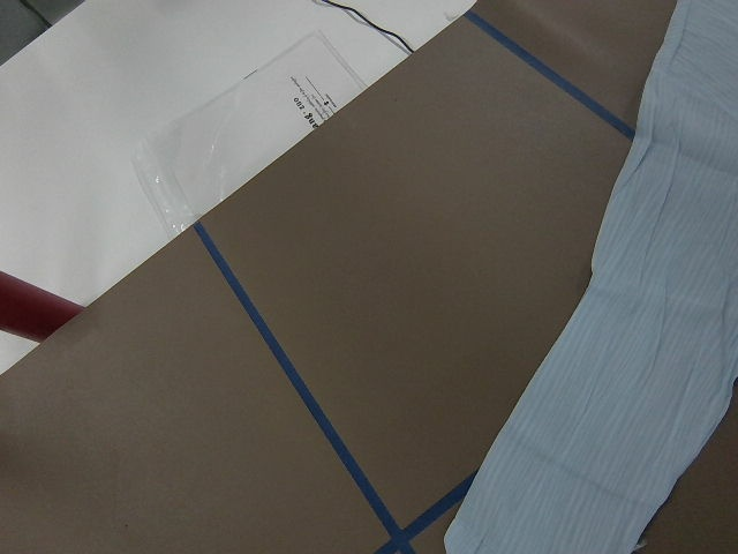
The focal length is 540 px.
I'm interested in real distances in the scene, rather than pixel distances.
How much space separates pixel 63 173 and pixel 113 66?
21.3cm

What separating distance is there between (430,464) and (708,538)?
210mm

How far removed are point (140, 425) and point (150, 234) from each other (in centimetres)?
31.8

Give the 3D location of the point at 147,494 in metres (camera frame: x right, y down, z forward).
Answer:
(-0.212, 0.204, 0.511)

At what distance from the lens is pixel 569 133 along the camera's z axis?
0.54 metres

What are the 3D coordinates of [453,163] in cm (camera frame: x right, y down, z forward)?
(8.8, -12.2, 56.0)

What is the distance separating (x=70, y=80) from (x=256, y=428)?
77.5cm

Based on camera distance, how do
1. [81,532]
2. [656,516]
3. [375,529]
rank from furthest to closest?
[81,532]
[375,529]
[656,516]

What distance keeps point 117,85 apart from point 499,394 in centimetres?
81.3

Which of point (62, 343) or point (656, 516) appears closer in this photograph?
point (656, 516)

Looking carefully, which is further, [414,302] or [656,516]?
[414,302]

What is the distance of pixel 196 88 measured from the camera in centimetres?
84.8

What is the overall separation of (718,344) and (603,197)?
0.16m

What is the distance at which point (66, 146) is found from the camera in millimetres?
878

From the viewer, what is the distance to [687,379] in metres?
0.43

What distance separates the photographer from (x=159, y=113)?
848 millimetres

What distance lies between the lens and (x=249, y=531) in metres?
0.47

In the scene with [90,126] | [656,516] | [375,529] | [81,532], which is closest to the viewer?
[656,516]

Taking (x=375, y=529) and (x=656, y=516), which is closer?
(x=656, y=516)

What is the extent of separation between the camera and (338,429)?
48.7cm

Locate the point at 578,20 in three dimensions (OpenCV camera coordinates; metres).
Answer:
(0.228, -0.284, 0.585)

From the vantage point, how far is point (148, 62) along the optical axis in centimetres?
90.1

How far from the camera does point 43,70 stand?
968mm
